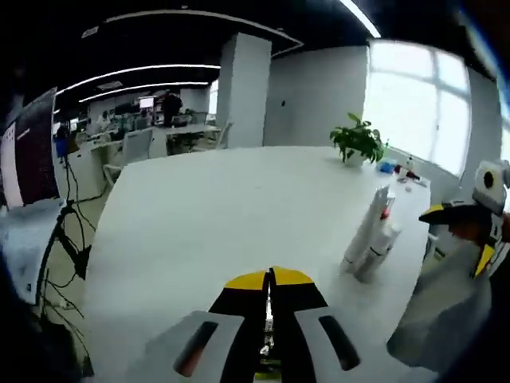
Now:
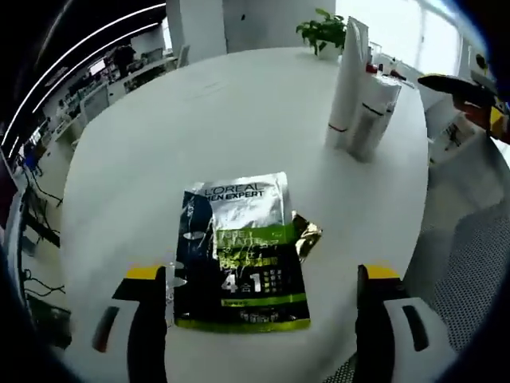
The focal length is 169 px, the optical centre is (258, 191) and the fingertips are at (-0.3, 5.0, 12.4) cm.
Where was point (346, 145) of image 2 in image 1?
[353, 271]
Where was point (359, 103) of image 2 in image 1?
[368, 246]
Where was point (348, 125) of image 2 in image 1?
[357, 258]
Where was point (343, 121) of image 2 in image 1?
[354, 256]
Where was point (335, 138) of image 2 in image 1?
[347, 265]
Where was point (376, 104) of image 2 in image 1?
[379, 248]
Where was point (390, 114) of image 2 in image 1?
[388, 251]
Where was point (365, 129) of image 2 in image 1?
[368, 263]
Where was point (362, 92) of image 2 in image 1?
[372, 238]
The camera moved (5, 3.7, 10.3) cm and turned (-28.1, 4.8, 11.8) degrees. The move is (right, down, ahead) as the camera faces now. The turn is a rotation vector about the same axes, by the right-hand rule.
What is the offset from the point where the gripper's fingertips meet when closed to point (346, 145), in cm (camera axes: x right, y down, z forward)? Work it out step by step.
In image 1: (353, 271)
Lens distortion: too large to triangulate
Depth ≈ 21.5 cm
Right of the camera ≈ 12.6 cm
Down from the camera ≈ -6.7 cm
Offset = (right, down, depth) - fingertips = (12.6, -6.7, 21.5) - (-0.3, 5.0, 12.4) = (12.9, -11.7, 9.1) cm
If I closed now, would that point be between the fingertips? no
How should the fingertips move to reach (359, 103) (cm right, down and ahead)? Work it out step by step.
In image 1: (368, 246)
Lens distortion: too large to triangulate
Depth ≈ 15.9 cm
Right of the camera ≈ 12.3 cm
Down from the camera ≈ -10.8 cm
Offset = (right, down, depth) - fingertips = (12.3, -10.8, 15.9) - (-0.3, 5.0, 12.4) = (12.6, -15.8, 3.5) cm
If I closed now, would that point be between the fingertips? no
